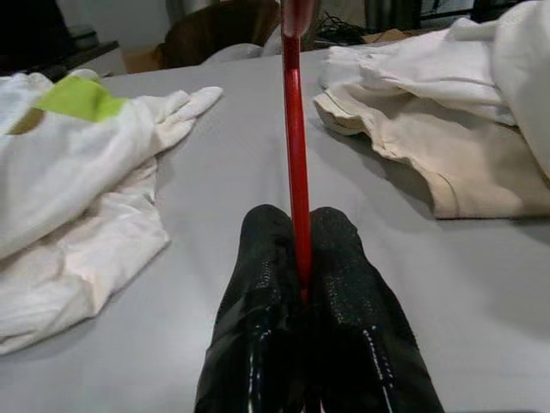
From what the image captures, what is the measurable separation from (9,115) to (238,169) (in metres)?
0.18

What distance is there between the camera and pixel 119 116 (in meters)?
0.32

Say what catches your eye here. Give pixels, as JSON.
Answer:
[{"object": "red wire", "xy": [294, 163]}]

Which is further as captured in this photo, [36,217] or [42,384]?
[36,217]

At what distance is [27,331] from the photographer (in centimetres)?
18.2

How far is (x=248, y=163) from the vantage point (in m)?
0.34

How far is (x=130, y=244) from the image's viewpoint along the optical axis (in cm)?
23.9

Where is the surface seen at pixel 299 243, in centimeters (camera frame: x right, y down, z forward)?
(0.5, 0.9, 7.3)

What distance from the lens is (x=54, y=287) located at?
0.20 metres

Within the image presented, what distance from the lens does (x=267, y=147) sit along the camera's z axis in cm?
36.2

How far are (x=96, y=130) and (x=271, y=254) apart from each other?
26.5cm

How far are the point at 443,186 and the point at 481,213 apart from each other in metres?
0.03

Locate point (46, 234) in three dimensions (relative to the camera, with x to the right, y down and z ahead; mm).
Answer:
(-158, 22, 234)

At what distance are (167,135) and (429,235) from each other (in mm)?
300

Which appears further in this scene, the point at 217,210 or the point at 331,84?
the point at 331,84

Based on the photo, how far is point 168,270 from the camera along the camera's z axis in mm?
228

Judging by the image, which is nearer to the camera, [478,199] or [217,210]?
[478,199]

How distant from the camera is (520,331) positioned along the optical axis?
6.34 inches
